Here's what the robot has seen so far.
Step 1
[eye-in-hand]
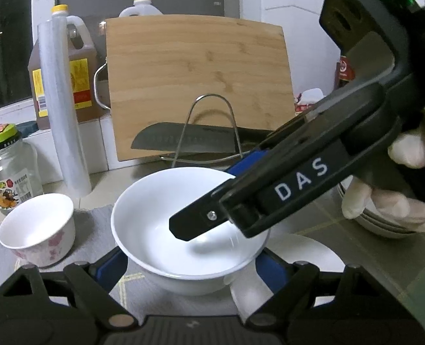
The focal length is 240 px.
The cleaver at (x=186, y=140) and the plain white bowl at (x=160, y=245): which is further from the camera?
the cleaver
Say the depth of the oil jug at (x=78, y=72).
362 mm
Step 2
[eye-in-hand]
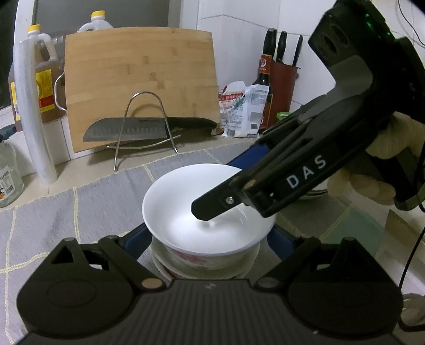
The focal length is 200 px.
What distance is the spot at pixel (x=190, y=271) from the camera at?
143 mm
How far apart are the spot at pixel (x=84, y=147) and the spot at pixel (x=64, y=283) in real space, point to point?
356 mm
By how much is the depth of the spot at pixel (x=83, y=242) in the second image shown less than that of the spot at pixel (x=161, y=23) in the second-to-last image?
130 mm
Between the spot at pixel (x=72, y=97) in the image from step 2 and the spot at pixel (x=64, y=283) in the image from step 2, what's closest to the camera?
the spot at pixel (x=64, y=283) in the image from step 2
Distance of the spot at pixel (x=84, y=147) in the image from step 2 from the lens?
328 mm
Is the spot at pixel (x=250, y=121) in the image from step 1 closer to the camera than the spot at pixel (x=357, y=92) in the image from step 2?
nope
